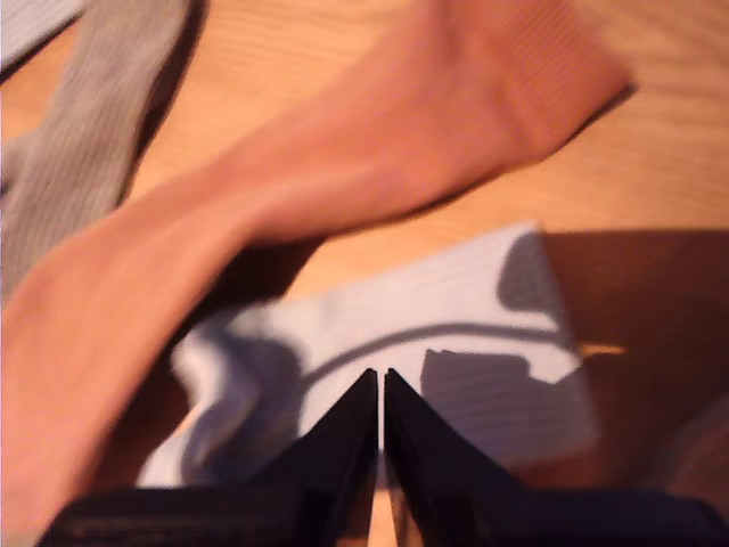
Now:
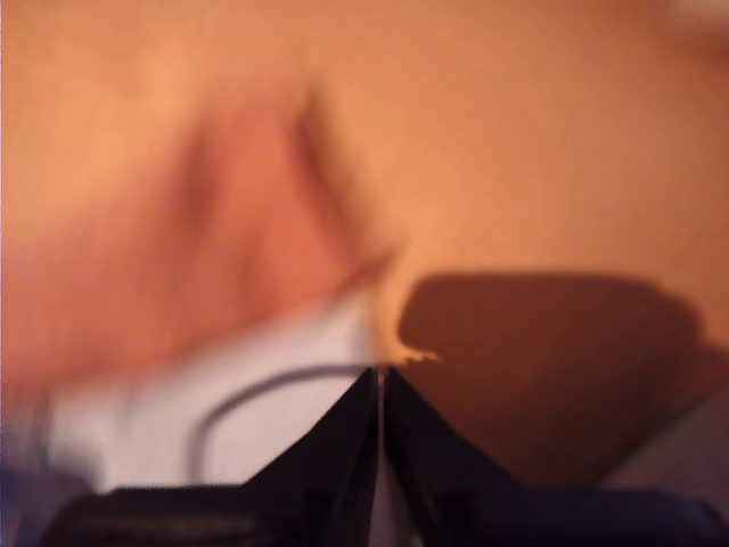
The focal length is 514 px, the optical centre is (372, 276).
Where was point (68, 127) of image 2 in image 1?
out of view
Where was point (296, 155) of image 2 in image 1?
out of view
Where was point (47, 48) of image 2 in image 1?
out of view
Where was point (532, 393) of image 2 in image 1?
out of view
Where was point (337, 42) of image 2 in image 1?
out of view
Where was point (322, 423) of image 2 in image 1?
on the gripper
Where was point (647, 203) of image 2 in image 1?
out of view
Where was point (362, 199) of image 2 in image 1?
out of view
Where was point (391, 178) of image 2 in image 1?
out of view
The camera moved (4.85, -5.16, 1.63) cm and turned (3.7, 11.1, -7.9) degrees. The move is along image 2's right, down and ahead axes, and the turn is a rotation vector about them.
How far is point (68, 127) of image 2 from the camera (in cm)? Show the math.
Match in image 1: out of view, so can't triangulate
Depth by eye: about 18.0 cm
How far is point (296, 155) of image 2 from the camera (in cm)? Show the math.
Match in image 1: out of view, so can't triangulate
Depth by eye: about 18.4 cm
